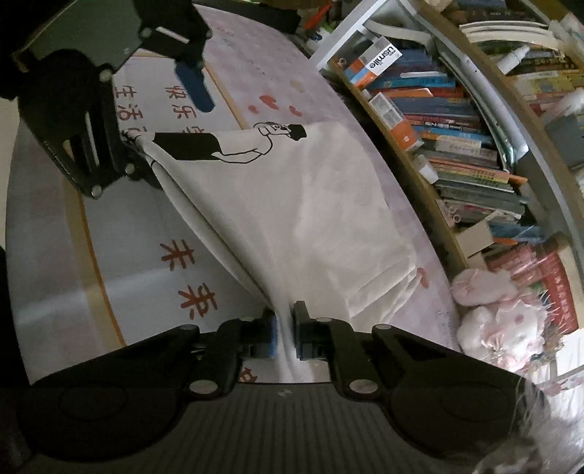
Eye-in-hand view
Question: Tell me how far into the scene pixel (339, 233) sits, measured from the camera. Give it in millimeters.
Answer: It's 274mm away.

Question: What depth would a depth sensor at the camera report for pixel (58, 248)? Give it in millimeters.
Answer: 133mm.

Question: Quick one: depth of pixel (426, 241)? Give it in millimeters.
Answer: Looks like 453mm.

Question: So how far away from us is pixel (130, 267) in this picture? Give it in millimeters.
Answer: I'd say 161mm.

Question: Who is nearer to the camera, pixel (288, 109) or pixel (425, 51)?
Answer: The nearer one is pixel (288, 109).

